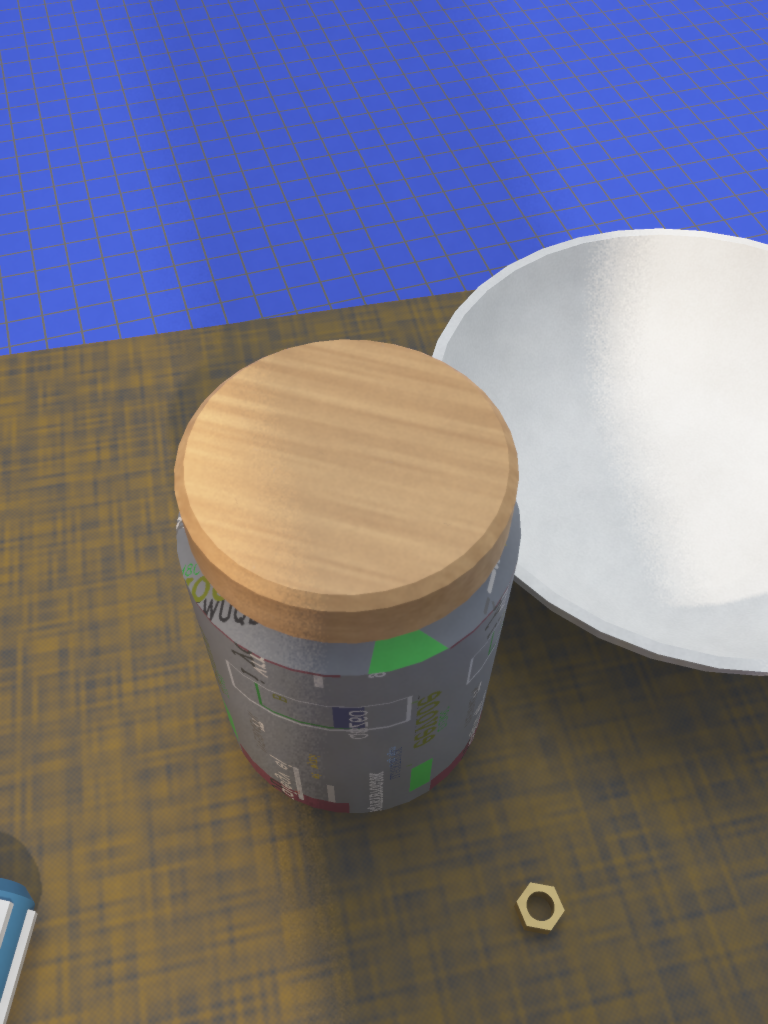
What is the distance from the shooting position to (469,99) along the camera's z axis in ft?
1.371

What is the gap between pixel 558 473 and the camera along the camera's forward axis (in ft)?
0.948

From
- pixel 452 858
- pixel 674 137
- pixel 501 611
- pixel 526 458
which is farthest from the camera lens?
pixel 674 137

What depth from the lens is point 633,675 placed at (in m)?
0.254

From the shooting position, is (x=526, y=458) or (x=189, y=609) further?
(x=526, y=458)

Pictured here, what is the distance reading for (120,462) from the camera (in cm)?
29.5

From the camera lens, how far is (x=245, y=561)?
153mm

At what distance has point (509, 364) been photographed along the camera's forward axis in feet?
0.954

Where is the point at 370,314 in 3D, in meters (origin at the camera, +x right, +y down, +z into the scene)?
(-0.005, -0.071, 0.336)

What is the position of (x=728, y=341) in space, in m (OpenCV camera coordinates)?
(0.112, -0.055, 0.303)

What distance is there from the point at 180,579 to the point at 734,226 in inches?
10.12

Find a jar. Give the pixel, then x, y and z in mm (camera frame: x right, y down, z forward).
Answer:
[349, 564], at (-6, 9, 153)

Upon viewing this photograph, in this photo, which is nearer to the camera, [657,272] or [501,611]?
[501,611]

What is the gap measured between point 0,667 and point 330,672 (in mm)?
133

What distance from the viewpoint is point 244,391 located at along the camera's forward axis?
0.574ft

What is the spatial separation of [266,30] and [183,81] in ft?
0.187

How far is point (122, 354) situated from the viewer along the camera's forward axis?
323 mm

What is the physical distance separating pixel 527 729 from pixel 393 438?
0.110 metres
